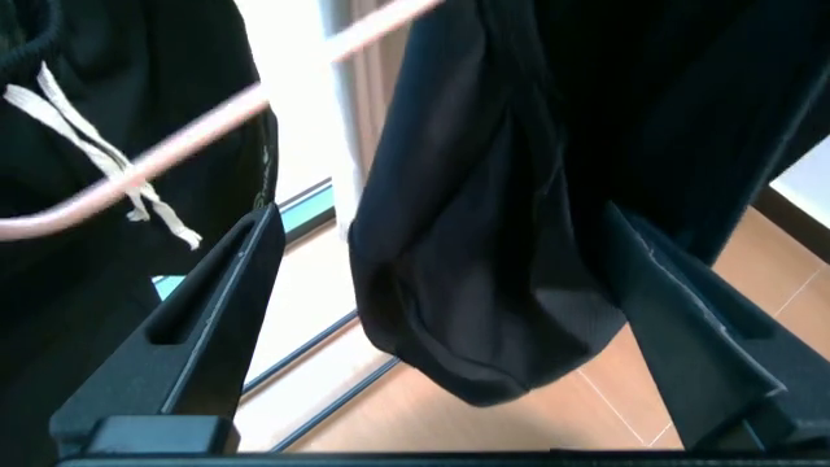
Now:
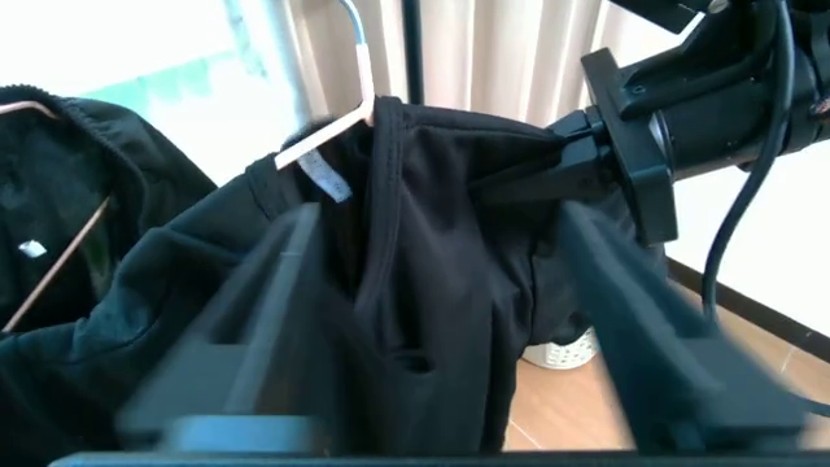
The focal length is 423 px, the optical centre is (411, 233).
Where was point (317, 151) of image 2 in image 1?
out of view
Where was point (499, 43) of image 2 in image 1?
out of view
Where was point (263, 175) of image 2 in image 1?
moved
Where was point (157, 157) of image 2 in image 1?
out of view
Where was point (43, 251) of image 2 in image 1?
out of view
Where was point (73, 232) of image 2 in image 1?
out of view
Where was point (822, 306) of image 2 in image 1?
out of view
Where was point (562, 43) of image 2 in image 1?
out of view
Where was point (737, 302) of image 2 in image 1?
[781, 211]
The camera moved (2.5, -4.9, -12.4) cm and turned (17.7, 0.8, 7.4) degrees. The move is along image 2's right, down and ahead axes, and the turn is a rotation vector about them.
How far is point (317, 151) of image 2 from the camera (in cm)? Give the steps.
Match in image 1: out of view, so can't triangulate
Depth ~ 14.3 cm
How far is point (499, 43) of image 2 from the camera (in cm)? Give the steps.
Match in image 1: out of view, so can't triangulate
Depth ~ 80.7 cm
